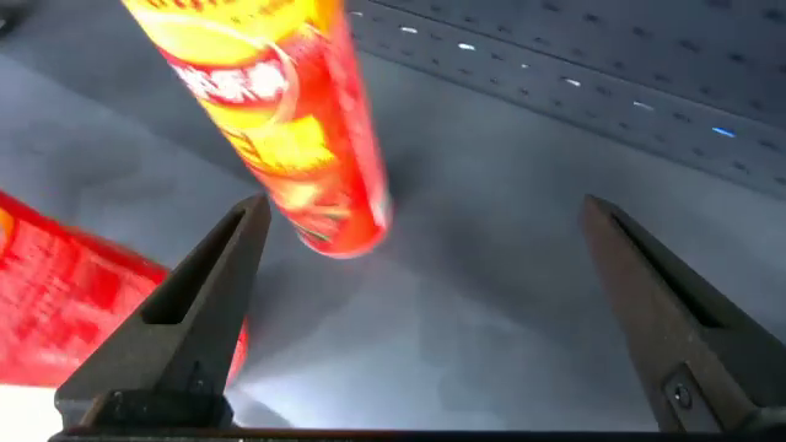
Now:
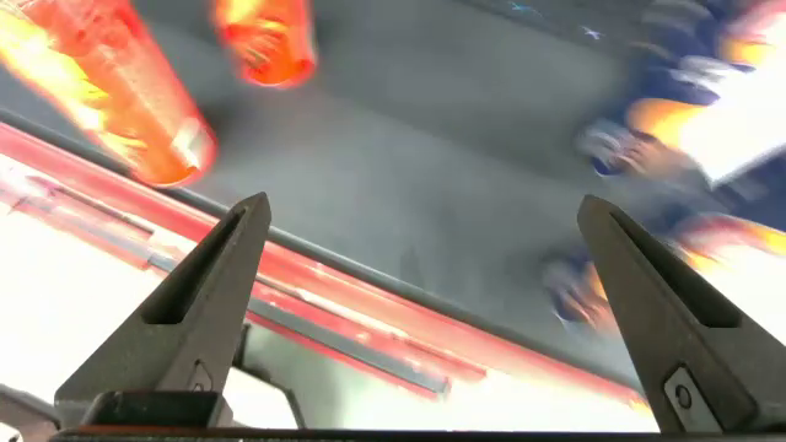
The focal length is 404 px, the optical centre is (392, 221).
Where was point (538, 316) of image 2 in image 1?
out of view
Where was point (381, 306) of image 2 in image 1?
out of view
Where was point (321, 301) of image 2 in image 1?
out of view
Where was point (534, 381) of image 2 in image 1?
out of view
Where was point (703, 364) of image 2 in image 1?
on the gripper
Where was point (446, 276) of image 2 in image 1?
out of view
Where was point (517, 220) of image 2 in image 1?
out of view
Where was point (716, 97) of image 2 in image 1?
out of view
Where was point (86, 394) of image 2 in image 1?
on the gripper
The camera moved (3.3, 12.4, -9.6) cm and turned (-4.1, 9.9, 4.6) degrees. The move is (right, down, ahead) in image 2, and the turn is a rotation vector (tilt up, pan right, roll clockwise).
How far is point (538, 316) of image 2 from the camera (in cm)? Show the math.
In image 1: out of view, so can't triangulate
Depth ≈ 28.2 cm
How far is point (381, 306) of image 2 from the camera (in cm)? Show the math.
In image 1: out of view, so can't triangulate
Depth ≈ 28.6 cm
